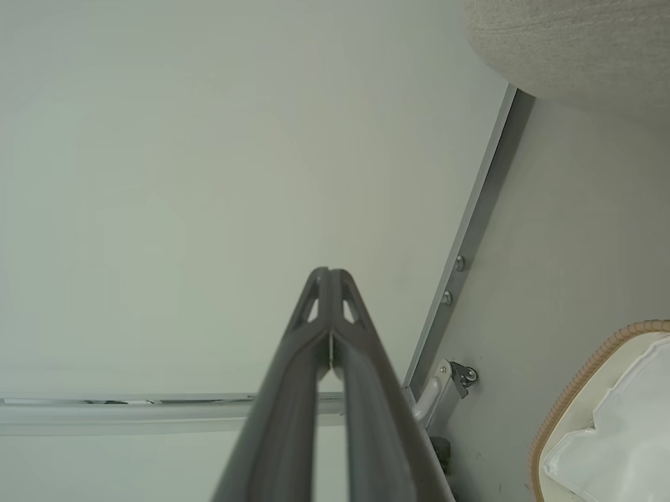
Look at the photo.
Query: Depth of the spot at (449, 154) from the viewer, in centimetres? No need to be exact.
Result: 66 cm
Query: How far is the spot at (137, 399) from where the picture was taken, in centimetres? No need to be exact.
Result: 84 cm
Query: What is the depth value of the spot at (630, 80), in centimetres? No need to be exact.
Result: 20 cm
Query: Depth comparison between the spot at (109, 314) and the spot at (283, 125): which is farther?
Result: the spot at (109, 314)
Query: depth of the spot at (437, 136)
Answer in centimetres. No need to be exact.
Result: 63 cm
